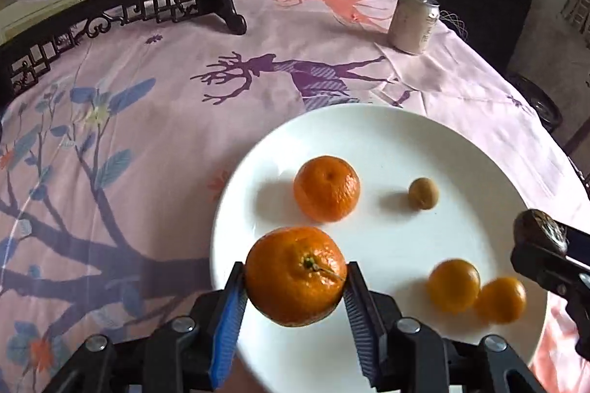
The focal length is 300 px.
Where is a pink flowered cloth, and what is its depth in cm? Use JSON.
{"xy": [65, 233], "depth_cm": 18.5}
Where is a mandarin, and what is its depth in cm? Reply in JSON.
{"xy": [295, 266], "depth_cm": 9.9}
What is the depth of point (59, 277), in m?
0.17
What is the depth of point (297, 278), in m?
0.10
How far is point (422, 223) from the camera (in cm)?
21.7
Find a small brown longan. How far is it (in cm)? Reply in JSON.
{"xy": [422, 192], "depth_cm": 21.1}
